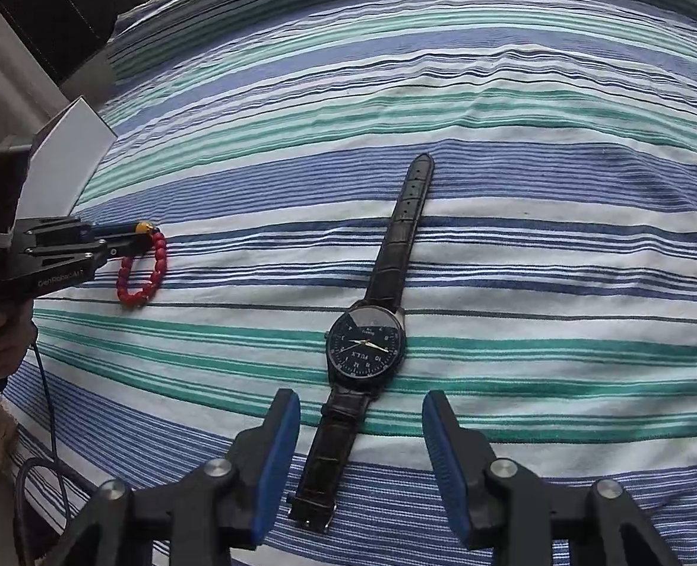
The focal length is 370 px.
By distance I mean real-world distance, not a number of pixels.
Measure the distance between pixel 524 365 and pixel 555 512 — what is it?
11.6 cm

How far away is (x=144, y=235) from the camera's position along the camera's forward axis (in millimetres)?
278

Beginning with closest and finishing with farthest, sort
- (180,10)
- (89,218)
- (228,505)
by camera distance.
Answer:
(228,505)
(89,218)
(180,10)

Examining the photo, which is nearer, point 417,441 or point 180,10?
point 417,441

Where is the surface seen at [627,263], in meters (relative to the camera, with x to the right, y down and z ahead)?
(0.167, -0.014, 0.173)

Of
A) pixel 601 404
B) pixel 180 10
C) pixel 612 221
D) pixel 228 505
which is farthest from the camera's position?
pixel 180 10

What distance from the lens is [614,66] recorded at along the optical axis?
0.824 ft

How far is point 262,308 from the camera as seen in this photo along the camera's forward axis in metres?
0.23

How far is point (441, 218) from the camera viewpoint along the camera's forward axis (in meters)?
0.23

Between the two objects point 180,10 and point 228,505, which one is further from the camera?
point 180,10

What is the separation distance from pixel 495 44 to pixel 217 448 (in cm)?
43.9

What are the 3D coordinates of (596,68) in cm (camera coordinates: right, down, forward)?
(24.4, -21.8, 25.5)

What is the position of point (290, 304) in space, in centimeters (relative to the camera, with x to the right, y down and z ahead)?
(-3.7, 1.3, 22.6)

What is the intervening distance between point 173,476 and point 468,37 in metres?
0.48

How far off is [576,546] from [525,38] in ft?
1.43

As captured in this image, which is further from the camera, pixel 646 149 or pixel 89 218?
pixel 89 218

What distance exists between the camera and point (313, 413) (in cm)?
18.6

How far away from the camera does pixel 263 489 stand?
0.07 meters

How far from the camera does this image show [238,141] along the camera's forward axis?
1.101ft

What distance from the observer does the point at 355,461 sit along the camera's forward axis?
16.9 centimetres

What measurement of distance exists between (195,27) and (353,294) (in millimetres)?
711

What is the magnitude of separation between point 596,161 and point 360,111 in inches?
8.01

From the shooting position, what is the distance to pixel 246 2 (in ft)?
1.72
